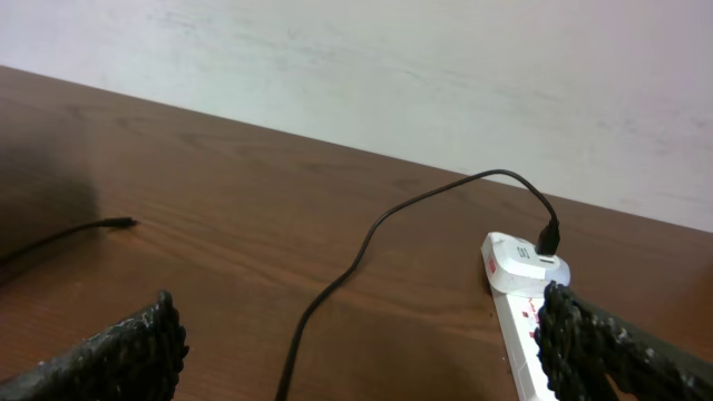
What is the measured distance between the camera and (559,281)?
1.028 feet

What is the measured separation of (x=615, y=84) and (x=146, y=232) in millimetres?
634

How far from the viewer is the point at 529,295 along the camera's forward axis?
322 millimetres

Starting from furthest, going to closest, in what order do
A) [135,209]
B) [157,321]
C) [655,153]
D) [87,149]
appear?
[655,153] > [87,149] > [135,209] > [157,321]

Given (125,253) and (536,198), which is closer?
(125,253)

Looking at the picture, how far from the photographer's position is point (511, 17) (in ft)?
1.626

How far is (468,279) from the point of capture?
36.7 cm

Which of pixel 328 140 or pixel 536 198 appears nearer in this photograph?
pixel 536 198

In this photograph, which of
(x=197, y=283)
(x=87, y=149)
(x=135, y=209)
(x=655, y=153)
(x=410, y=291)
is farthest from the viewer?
(x=655, y=153)

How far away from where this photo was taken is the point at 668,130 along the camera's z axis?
0.533 meters

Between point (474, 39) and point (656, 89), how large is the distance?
0.882 feet

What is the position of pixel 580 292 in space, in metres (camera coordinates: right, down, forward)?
(0.238, 0.098, 0.375)

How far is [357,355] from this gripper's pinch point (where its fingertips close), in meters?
0.197

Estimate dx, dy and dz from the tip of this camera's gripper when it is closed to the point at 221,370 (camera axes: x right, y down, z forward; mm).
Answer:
(-90, 83, 152)

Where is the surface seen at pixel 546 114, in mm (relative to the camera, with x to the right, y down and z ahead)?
(296, -130, 550)

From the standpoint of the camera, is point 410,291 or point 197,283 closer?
point 197,283

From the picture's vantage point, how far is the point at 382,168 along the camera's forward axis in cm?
56.1

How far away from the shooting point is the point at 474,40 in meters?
0.518

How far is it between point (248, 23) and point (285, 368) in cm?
50.6

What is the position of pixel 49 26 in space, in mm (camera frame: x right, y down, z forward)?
(-515, -293, 608)

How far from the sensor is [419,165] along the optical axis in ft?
1.943

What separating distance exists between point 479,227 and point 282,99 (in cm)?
37.5

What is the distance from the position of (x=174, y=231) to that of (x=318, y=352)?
196mm

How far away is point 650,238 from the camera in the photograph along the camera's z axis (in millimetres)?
498

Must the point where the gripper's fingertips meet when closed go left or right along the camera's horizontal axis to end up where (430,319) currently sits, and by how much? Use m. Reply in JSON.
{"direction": "right", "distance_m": 0.067}

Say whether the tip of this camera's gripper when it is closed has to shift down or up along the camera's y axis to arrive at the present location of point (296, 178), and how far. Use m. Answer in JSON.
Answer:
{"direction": "up", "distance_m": 0.062}

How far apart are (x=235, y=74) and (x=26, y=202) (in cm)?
34.3
